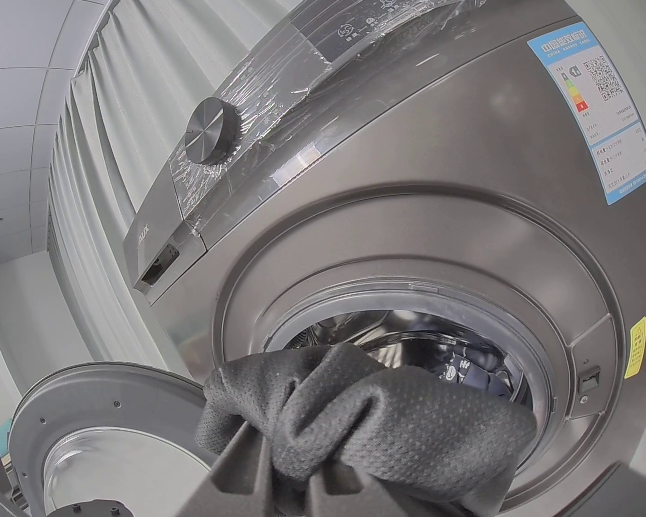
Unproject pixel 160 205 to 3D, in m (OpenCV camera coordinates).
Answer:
(-0.188, -0.067, 0.237)

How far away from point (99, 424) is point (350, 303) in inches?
13.59

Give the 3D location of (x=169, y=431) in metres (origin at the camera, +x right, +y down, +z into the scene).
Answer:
(-0.188, 0.221, 0.215)

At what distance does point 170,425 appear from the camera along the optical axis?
0.218 meters

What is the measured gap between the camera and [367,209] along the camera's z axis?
0.166 metres

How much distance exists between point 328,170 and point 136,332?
153.9 centimetres

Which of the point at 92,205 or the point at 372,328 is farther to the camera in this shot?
the point at 92,205

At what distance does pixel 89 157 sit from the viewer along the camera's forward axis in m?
0.948

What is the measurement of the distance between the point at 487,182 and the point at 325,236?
0.384 ft

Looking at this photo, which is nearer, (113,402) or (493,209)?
(493,209)

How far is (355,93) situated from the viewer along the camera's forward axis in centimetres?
13.8

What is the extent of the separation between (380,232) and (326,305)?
73 mm

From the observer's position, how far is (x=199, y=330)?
0.276 metres

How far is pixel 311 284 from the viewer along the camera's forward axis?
8.07 inches

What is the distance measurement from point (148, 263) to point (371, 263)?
0.277m

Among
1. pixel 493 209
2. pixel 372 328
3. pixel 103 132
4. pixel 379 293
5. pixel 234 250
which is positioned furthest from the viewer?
pixel 103 132

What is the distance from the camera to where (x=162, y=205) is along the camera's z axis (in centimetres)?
23.4

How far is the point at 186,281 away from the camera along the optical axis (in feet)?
0.829

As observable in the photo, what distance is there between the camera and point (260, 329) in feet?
0.799

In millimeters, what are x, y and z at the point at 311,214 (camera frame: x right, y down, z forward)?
(-8, -34, 181)

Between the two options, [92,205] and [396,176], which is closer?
[396,176]

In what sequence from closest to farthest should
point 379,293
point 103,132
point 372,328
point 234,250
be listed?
point 379,293, point 234,250, point 372,328, point 103,132

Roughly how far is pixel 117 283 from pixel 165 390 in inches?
50.55
